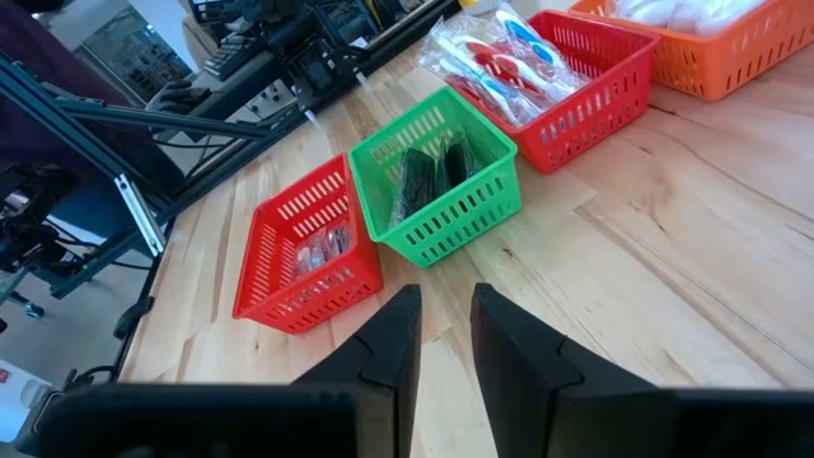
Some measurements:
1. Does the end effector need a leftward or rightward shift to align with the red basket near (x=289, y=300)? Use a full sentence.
Relative to the end effector, the red basket near (x=289, y=300) falls on the left.
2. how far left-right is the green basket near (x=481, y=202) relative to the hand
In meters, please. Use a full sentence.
Lining my fingers up with the green basket near (x=481, y=202) takes a sideways move of 0.039 meters to the right.
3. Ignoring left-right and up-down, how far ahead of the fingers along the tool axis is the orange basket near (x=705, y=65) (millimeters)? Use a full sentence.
Counting only the direction the gripper points, the orange basket near (x=705, y=65) is ahead of the jaw tips by 177 millimeters.
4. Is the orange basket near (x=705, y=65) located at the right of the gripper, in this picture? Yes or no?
Yes.
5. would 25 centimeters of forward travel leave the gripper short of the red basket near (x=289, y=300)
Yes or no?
No.
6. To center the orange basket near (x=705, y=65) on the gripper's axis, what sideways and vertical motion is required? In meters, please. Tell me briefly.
Shift 0.173 meters to the right and 0.063 meters up.
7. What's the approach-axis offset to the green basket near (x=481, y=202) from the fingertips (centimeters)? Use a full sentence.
To be level with the green basket near (x=481, y=202), the gripper must still advance 17.5 centimeters.
